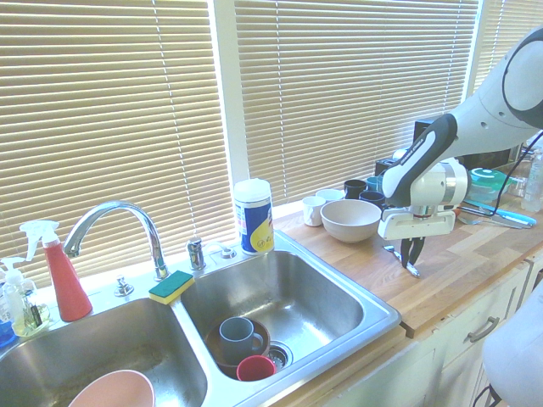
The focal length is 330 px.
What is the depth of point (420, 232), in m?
0.863
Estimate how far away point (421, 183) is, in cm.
68.7
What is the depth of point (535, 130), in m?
0.486
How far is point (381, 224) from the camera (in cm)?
85.3
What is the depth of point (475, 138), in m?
0.527
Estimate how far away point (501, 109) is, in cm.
47.3
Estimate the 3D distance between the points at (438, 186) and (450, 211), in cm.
19.6
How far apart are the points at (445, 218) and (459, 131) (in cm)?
38.6
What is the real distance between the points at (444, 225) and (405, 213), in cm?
12.3
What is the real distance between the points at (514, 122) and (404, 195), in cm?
24.9
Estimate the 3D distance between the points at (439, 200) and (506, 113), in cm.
26.2
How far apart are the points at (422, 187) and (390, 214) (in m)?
0.154
